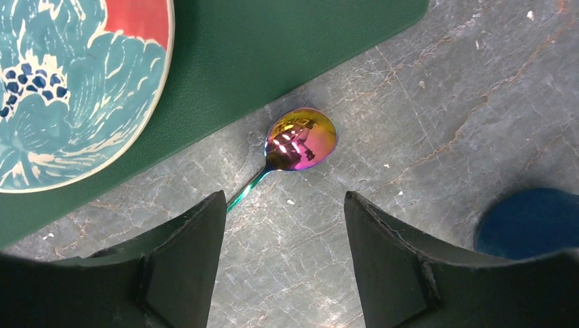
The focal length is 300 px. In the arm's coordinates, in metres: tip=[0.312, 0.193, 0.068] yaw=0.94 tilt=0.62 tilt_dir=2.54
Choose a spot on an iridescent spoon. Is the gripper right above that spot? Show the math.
Iridescent spoon: at (302, 136)
Where the gripper would land: (287, 172)
Gap right in the image ≈ 0.010 m
Gap up in the image ≈ 0.027 m
Image right, in the arm's axes = (cos(yaw), sin(yaw)) = (cos(0.94), sin(0.94)) = (0.590, 0.808)
Image up, in the arm's axes = (-sin(yaw), cos(yaw)) = (-0.808, 0.590)
Move = gap right · image right + gap up · image up = 0.010 · (0.590, 0.808) + 0.027 · (-0.808, 0.590) = (-0.016, 0.024) m
Target = tip + move = (0.312, 0.193) + (-0.016, 0.024) = (0.296, 0.217) m
Length of the move = √((-0.016)² + 0.024²) = 0.029 m
Lined up (within 0.02 m)? 0.029 ≥ 0.02, so no
